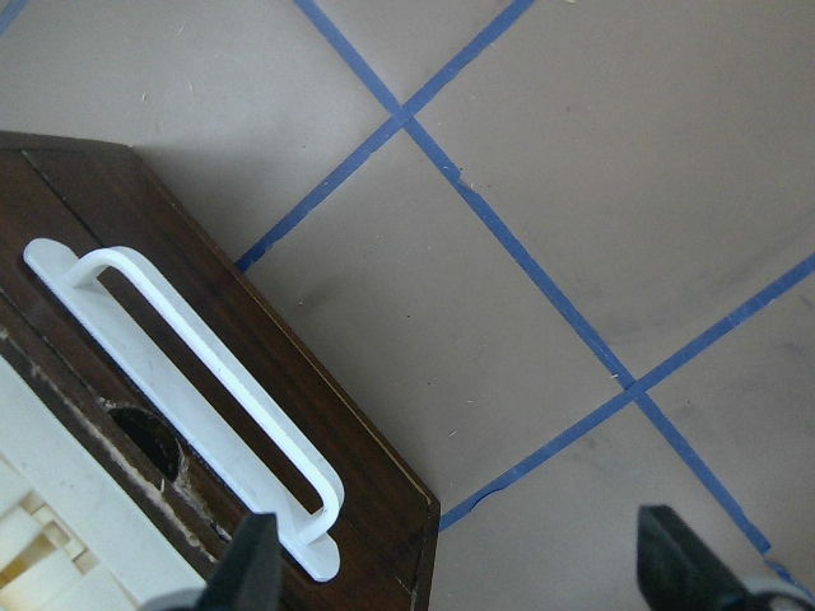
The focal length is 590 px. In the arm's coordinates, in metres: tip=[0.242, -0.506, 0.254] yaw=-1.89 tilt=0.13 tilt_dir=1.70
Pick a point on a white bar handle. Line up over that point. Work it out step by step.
White bar handle: pixel (66, 274)
Going straight down, the gripper lands at: (474, 331)
Error right in the picture: about -0.176 m
Error up in the picture: about 0.059 m
Picture right, in the arm's axes = (cos(yaw), sin(yaw)) = (cos(-1.89), sin(-1.89)) = (-0.314, -0.949)
Picture up, in the arm's axes = (-sin(yaw), cos(yaw)) = (0.949, -0.314)
Move = error right * picture right + error up * picture up = -0.176 * (-0.314, -0.949) + 0.059 * (0.949, -0.314) = (0.111, 0.148) m
Target = tip + move = (0.242, -0.506) + (0.111, 0.148) = (0.353, -0.358) m
Length of the move = sqrt(0.111^2 + 0.148^2) = 0.185 m
Lined up before the move (within 0.02 m)? 0.185 >= 0.02, so no
